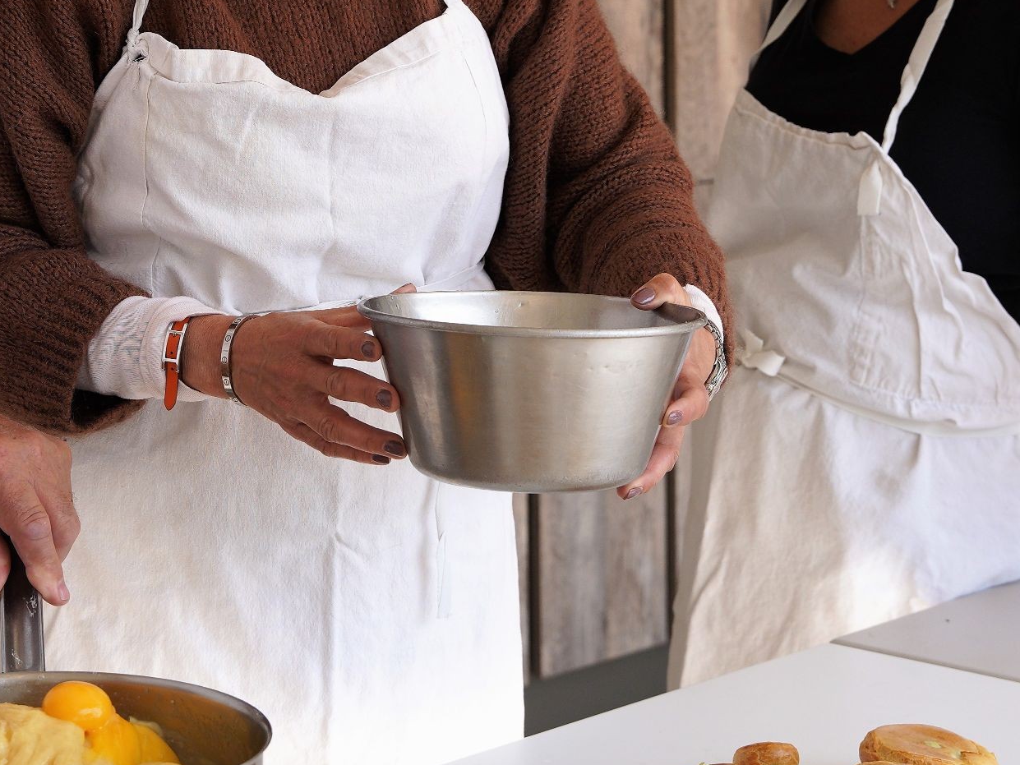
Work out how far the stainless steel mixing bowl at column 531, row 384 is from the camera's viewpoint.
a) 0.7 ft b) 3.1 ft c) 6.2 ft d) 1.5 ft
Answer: c)
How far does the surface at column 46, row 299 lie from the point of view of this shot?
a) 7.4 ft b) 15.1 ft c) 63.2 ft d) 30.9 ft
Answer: a)
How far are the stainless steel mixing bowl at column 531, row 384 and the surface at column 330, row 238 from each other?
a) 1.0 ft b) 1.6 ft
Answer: b)
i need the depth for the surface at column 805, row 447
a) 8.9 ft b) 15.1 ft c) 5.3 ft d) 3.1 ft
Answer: a)
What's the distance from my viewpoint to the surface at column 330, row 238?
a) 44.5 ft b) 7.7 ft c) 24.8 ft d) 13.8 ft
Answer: b)
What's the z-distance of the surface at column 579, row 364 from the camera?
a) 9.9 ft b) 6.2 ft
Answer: b)
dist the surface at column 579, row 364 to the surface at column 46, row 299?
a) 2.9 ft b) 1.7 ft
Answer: b)
